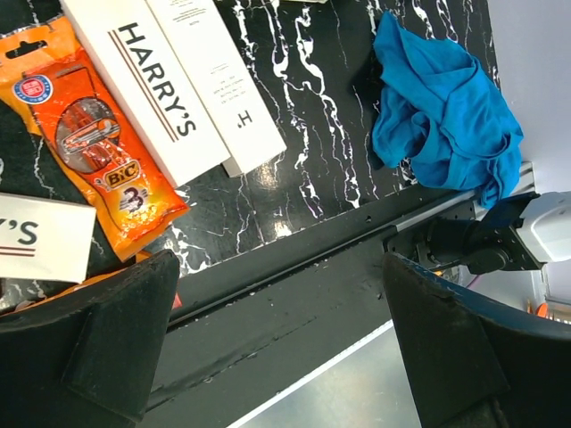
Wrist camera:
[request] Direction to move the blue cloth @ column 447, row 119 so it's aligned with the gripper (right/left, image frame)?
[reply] Left
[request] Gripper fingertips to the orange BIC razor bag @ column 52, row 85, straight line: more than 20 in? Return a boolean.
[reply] False
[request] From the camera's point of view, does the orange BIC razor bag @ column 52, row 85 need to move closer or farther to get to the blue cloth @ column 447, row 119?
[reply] Farther
